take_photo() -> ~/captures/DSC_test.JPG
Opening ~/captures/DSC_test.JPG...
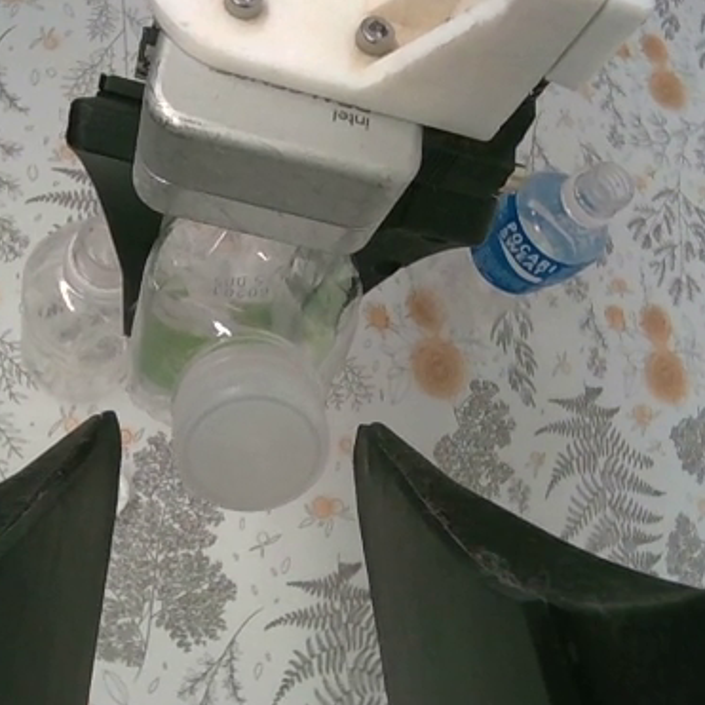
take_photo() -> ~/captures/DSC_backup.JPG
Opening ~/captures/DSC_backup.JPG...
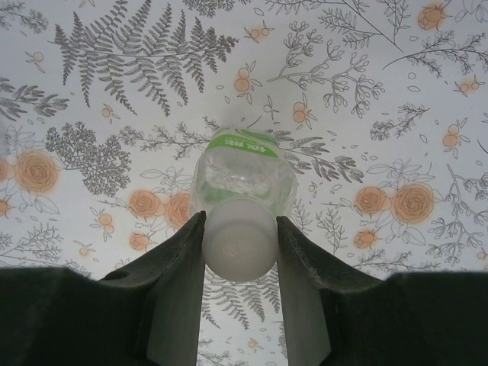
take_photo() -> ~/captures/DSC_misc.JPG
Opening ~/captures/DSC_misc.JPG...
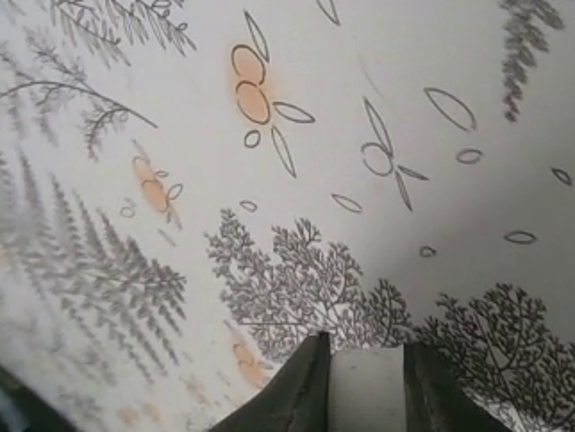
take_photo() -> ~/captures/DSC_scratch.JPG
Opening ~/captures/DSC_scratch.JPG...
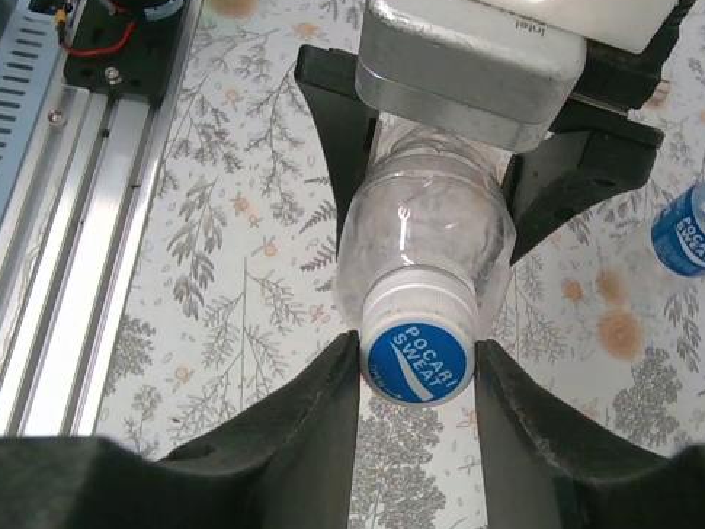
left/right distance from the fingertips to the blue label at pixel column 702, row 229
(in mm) right by 189 millimeters
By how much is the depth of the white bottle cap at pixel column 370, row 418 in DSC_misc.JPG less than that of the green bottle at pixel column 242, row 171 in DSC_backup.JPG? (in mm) 37 millimeters
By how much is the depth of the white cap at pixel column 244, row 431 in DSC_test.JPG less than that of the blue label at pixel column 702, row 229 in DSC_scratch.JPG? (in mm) 238 millimeters
